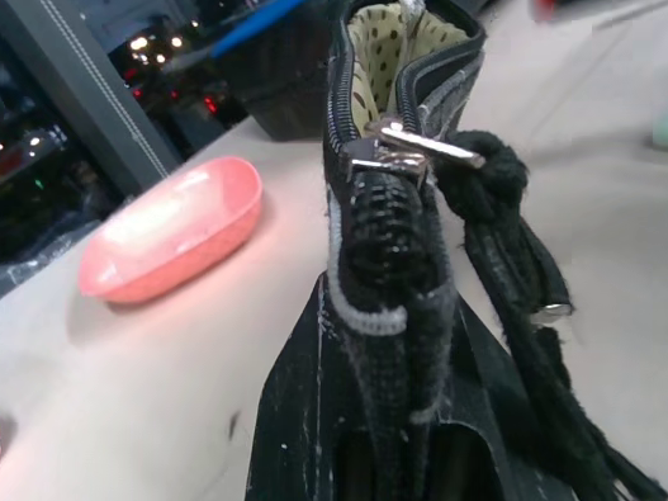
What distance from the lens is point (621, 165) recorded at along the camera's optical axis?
0.24 m

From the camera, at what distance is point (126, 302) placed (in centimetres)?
36.3

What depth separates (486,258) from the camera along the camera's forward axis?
0.07m

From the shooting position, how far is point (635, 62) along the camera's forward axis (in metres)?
0.32

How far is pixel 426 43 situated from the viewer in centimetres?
14.6

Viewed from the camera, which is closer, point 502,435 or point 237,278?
point 502,435

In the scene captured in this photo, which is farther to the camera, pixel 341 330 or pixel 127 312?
pixel 127 312

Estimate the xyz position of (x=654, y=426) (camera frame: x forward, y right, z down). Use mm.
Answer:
(141, 90, 50)

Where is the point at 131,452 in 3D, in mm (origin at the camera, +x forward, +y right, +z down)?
(226, -92, 92)

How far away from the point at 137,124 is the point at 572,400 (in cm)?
77.4

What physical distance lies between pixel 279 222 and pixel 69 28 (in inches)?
19.76

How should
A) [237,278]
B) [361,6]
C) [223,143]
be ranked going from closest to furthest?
[361,6], [237,278], [223,143]

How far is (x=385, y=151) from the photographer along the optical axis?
7.1cm

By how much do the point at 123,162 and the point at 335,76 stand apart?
2.545 ft

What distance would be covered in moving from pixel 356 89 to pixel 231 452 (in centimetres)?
15.8

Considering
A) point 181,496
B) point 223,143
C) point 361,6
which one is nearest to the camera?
point 361,6

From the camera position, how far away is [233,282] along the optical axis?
1.044 ft

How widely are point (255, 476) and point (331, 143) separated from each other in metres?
0.05

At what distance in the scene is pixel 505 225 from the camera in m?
0.07

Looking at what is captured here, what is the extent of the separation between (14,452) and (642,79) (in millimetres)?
415

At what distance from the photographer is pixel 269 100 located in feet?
1.47

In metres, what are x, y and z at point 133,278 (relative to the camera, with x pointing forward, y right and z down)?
(0.315, -0.127, 0.018)

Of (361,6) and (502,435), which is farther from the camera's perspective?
(361,6)
